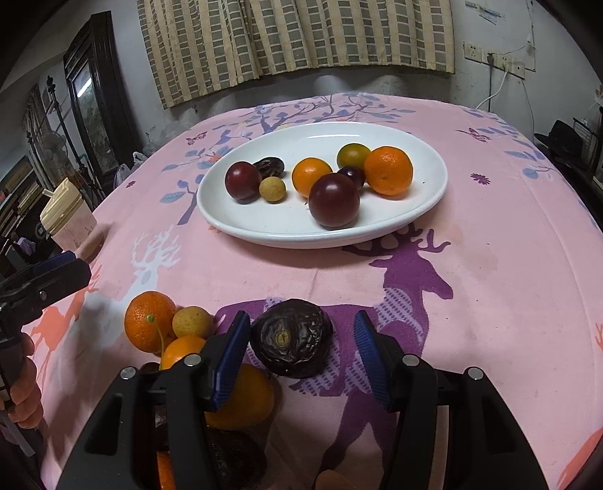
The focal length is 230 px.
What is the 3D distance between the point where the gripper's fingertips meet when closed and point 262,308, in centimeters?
3.5

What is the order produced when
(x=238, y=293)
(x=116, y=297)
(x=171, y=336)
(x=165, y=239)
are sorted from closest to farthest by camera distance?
(x=171, y=336) → (x=238, y=293) → (x=116, y=297) → (x=165, y=239)

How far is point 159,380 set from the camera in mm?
66

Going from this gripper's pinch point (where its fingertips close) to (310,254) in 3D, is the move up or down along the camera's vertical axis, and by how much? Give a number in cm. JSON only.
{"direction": "up", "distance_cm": 3.8}

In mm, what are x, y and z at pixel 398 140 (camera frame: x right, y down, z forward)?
(120, -145, 246)

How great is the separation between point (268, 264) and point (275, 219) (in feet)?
0.156

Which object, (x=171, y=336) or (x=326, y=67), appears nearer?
(x=171, y=336)

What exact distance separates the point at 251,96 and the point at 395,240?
1110 mm

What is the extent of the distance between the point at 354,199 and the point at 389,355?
0.113 meters

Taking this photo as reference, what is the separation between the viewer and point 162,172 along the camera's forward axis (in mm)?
370

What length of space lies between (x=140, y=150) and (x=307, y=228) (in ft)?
5.467

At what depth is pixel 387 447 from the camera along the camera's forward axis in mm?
81

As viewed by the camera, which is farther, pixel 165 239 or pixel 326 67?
pixel 326 67

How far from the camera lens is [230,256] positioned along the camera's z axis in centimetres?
18.7

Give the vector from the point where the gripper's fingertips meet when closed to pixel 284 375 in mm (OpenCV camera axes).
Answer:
(-11, 25, -20)

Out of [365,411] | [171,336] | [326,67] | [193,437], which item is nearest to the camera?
[193,437]

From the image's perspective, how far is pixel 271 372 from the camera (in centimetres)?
12.3

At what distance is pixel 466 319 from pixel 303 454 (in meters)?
0.122

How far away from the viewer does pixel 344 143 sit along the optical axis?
282 millimetres

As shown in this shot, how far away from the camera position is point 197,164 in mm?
352

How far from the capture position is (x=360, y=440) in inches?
3.46

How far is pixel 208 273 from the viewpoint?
17.9 centimetres

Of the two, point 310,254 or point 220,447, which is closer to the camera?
point 220,447

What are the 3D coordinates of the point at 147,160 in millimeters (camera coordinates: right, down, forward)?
(-394, -246, 456)

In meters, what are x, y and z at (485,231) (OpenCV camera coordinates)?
(0.158, -0.022, 0.155)

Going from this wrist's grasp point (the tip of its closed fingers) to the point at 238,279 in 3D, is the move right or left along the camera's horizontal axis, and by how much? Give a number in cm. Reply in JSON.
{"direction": "left", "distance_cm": 4.9}

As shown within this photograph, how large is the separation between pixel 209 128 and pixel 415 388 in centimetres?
64.9
